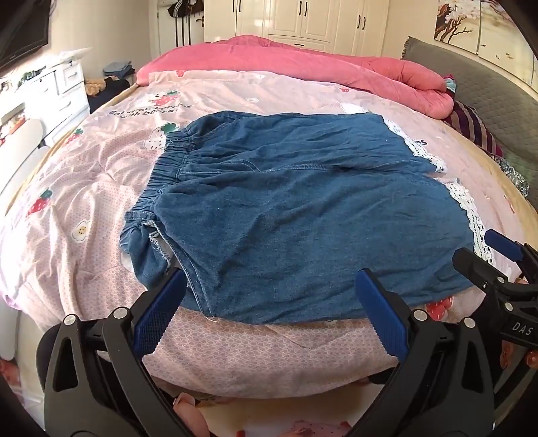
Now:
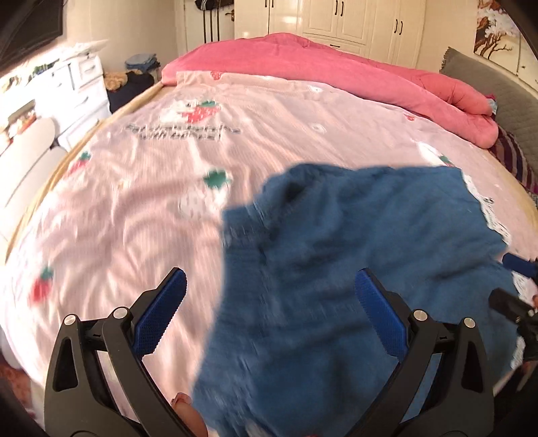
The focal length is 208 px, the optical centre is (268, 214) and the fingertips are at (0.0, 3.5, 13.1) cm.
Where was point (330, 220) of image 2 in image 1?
[238, 136]
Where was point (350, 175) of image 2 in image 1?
[261, 116]
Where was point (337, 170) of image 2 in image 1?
[251, 115]
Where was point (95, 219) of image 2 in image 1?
[87, 159]
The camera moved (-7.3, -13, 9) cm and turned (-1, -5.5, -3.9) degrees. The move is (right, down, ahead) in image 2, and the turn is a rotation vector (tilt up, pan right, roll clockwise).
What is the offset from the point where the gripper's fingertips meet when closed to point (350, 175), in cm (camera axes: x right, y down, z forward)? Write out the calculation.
In image 1: (261, 116)
Lens distortion: too large to triangulate
Depth by eye ≈ 25.2 cm
Right of the camera ≈ 10.7 cm
Down from the camera ≈ -5.1 cm
Offset = (right, down, depth) - fingertips = (10.7, -5.1, 25.2) - (0.0, 3.5, 13.1) = (10.7, -8.6, 12.1) cm
Between the fingers? no
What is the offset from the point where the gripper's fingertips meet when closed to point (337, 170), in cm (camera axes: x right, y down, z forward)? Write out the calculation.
In image 1: (251, 115)
Lens distortion: too large to triangulate
Depth by eye ≈ 25.7 cm
Right of the camera ≈ 9.0 cm
Down from the camera ≈ -5.7 cm
Offset = (right, down, depth) - fingertips = (9.0, -5.7, 25.7) - (0.0, 3.5, 13.1) = (9.0, -9.2, 12.6) cm
Between the fingers? no
